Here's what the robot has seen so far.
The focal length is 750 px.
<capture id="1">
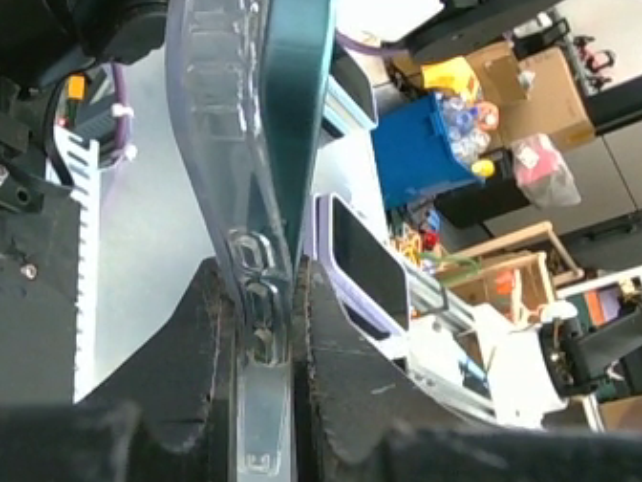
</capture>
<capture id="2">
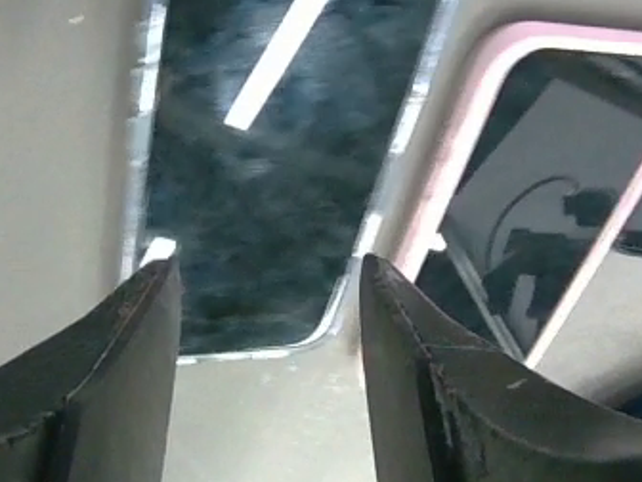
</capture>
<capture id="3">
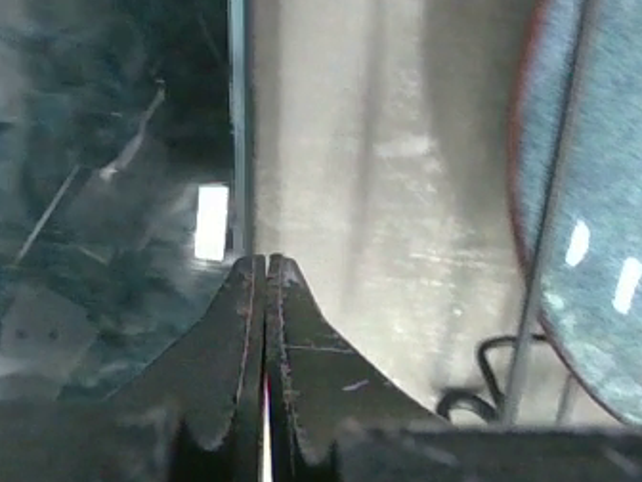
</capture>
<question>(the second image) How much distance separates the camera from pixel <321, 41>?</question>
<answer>0.18 metres</answer>
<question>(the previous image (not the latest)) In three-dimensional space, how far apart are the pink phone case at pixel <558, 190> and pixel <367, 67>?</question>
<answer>0.09 metres</answer>
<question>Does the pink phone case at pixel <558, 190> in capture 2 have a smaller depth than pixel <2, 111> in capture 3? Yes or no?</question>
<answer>No</answer>
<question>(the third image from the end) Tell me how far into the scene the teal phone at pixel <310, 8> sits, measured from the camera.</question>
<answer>0.10 metres</answer>
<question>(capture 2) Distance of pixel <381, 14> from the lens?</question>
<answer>0.18 metres</answer>
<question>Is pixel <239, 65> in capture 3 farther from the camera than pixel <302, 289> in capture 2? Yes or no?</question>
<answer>No</answer>
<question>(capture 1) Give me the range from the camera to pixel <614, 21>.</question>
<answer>4.70 metres</answer>
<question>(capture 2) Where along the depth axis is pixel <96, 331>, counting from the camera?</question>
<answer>0.10 metres</answer>
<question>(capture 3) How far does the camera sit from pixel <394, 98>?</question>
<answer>0.18 metres</answer>
